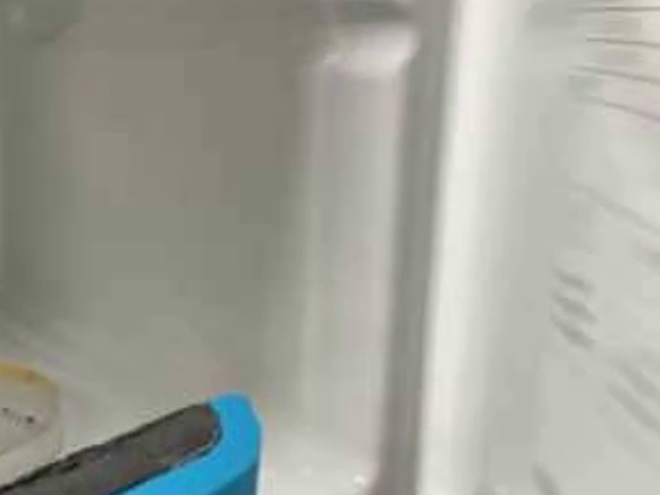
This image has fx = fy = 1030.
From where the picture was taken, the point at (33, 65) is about 0.391 meters away.
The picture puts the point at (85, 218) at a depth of 0.377 meters.
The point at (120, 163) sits 0.358 meters from the camera.
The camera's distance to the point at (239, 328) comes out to 0.323 meters.
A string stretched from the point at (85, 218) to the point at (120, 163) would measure 0.032 meters.
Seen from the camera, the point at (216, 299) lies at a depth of 0.329 meters.
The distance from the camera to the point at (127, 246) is 0.359 meters.
